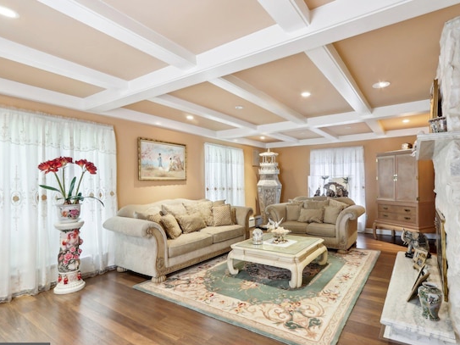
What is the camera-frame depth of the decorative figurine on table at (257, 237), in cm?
351.9
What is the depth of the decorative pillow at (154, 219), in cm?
351.7
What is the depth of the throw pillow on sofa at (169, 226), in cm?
363.5
